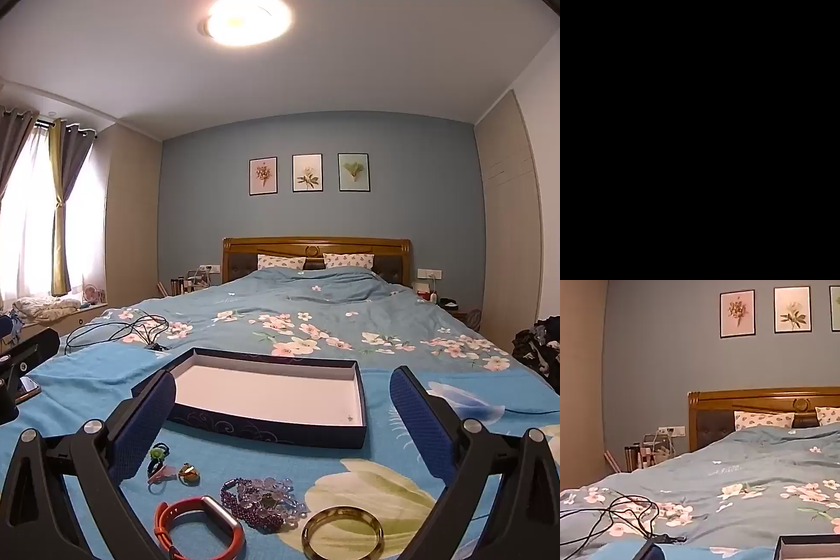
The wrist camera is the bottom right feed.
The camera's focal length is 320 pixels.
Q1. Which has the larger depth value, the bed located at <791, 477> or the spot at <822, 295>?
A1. the spot at <822, 295>

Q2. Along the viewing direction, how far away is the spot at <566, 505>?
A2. ~101.3 centimetres

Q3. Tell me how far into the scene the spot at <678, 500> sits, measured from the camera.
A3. ~109.9 centimetres

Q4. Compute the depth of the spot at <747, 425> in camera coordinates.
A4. ~233.4 centimetres

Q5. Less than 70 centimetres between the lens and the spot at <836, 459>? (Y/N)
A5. N

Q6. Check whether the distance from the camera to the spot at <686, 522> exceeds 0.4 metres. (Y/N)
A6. Y

